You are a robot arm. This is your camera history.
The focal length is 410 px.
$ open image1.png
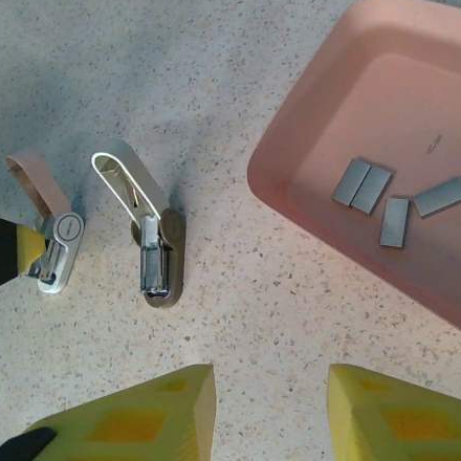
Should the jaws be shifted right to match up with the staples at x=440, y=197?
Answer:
Yes.
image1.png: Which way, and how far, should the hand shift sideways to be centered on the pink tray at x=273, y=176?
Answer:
Right 0.3 centimetres.
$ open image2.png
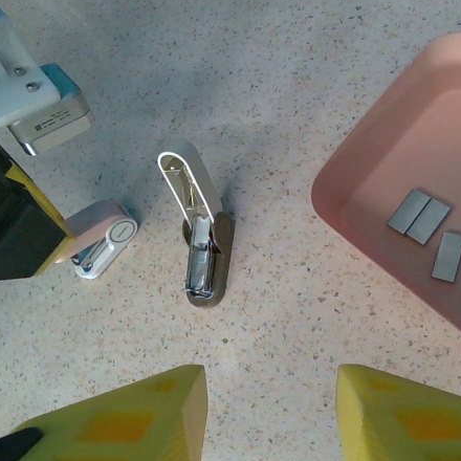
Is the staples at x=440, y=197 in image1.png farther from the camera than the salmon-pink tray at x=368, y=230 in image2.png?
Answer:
No.
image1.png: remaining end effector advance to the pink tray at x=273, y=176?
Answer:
16.5 centimetres.
